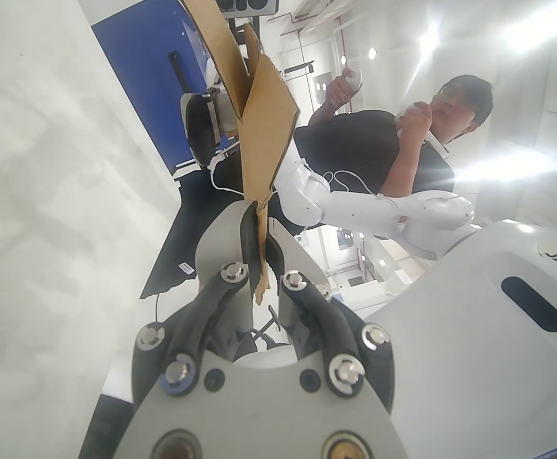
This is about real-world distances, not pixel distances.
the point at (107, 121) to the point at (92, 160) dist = 10.7 cm
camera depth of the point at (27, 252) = 19.1 cm
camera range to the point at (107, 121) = 36.7 cm
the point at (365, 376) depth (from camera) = 6.4 cm
